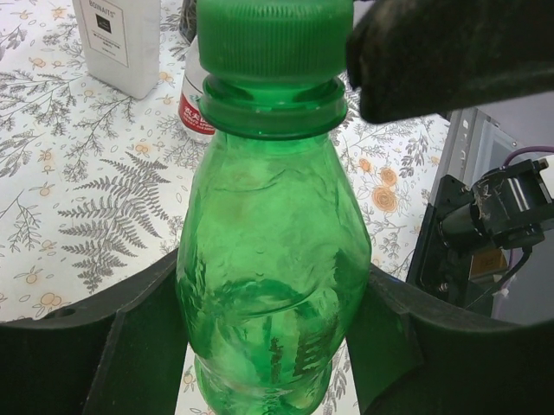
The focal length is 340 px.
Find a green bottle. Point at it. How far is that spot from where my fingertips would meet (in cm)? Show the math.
Where the fingertips would meet: pixel (267, 251), depth ~ 14.9 cm
Green bottle: pixel (273, 225), depth ~ 7.9 cm
Ahead = object depth - fingertip depth = 7.9 - 14.9 = -7.0 cm
Right of the fingertips ~ 0.2 cm
Down from the fingertips ~ -1.5 cm
Distance = sqrt(ahead**2 + right**2 + down**2) = sqrt((-7.0)**2 + 0.2**2 + (-1.5)**2) = 7.2 cm
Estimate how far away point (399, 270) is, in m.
0.431
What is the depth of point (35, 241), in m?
0.318
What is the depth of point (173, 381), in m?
0.110
